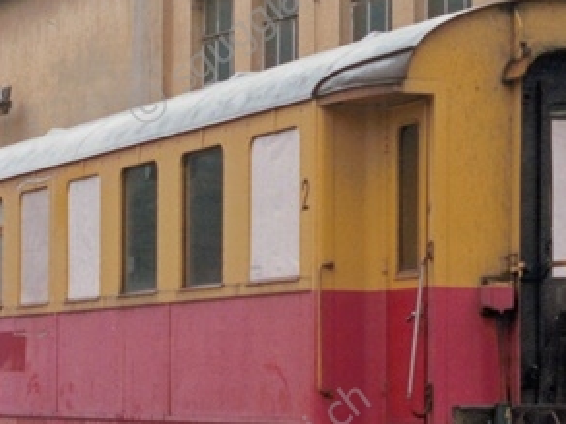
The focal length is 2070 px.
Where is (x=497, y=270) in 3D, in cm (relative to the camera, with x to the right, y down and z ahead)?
(128, 35, 1239)

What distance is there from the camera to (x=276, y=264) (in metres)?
13.3

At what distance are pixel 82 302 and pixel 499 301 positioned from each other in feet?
16.1

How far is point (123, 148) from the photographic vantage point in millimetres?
15680

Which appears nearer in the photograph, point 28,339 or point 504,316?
point 504,316

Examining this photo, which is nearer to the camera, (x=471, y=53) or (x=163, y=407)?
(x=471, y=53)

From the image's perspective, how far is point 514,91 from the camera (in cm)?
1254

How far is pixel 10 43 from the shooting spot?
36677 mm

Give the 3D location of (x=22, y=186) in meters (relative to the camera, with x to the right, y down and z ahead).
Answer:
(-2.21, -0.21, 17.56)

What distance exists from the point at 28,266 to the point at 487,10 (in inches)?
241

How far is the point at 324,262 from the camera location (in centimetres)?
1277

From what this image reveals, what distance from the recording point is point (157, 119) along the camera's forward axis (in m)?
15.4

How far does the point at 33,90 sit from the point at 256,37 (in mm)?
7406

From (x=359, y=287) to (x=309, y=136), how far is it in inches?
39.2

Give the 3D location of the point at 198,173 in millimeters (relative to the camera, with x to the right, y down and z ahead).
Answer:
(-591, -272, 14522)

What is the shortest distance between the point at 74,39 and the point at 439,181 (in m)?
22.7

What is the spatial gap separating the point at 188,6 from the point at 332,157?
59.5 ft

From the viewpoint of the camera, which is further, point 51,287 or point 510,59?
point 51,287

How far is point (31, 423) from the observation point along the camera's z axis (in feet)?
56.8

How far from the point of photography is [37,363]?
17.1m

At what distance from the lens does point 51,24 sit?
3523 cm
